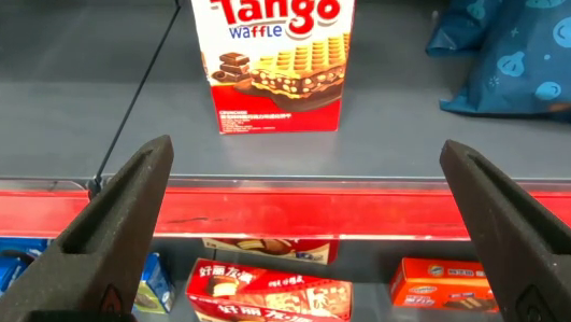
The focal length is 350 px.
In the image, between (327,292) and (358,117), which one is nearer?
(358,117)

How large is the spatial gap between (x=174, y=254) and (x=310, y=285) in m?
0.274

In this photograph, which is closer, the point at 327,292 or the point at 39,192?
the point at 39,192

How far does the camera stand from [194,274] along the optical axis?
508 mm

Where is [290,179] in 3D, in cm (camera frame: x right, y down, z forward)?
(0.3, 1.3, 24.9)

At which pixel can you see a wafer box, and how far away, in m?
(277, 45), 0.222 m

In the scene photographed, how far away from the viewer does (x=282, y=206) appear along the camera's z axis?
0.818 feet

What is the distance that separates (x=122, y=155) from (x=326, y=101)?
0.158 metres

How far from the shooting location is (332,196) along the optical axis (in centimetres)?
24.6

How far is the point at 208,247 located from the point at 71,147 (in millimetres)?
400

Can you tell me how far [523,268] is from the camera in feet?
0.261

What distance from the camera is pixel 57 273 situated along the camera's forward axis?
0.224 feet

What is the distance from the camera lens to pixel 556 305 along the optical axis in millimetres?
69

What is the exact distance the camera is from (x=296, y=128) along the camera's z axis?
10.81 inches

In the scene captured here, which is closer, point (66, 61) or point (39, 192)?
point (39, 192)

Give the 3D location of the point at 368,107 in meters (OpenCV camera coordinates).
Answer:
(0.069, -0.045, 0.299)

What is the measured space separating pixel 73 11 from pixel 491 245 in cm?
49.0

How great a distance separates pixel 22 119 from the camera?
0.963ft
